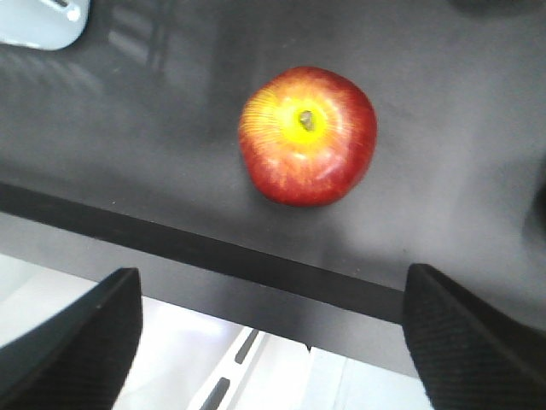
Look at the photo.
For the point at [212, 205] and the point at [409, 374], how much farther from the camera is the first? -> About 79mm.
Work out how far the point at [148, 121] is from the camera's viewpoint. -> About 308mm.
If you stretched a string from the point at [409, 374] straight to the point at [417, 184], how long would it be? -> About 119mm.
Tell me the distance from the camera to the point at [50, 55]. -> About 317mm.
distance camera the point at [417, 184] -> About 282mm.
I'd like to know the distance between the point at [226, 35] and the point at [212, 205]. -> About 121mm.
